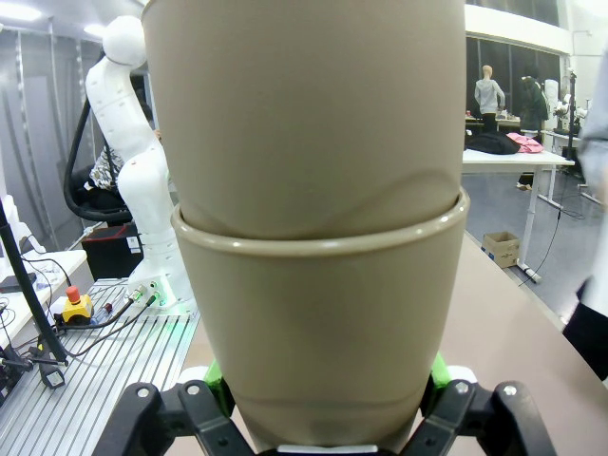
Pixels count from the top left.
Can you estimate how far the tan-brown cup at (313,324) is from pixel (275,383)? Use a full sentence.

The actual distance between pixel (275,383) and the tan-brown cup at (313,324) is close to 2.4 cm.

How do pixel (562,232) and the tan-brown cup at (313,324) compare, which is closer to the camera? Use a full sentence.

Between pixel (562,232) and the tan-brown cup at (313,324), the one closer to the camera is the tan-brown cup at (313,324).

Find the depth of pixel (128,66). Use a full sentence.

In this image, the depth of pixel (128,66) is roughly 64.3 cm.

How far is pixel (128,66) to pixel (271,237)? Use a full sentence.

Measured in 3D, the distance from pixel (128,66) to pixel (271,237) is 80.3 cm.

